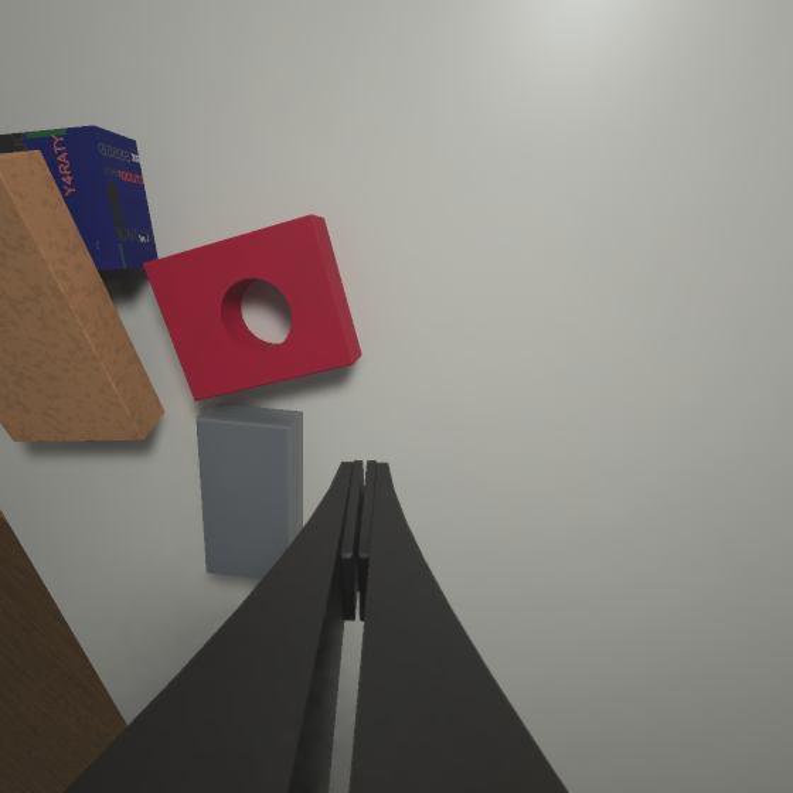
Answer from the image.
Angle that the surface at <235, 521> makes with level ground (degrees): 0°
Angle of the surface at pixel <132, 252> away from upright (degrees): 0°
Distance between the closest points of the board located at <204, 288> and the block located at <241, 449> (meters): 0.006 m
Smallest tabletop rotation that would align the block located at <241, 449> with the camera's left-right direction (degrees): 87°
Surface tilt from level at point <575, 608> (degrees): 0°
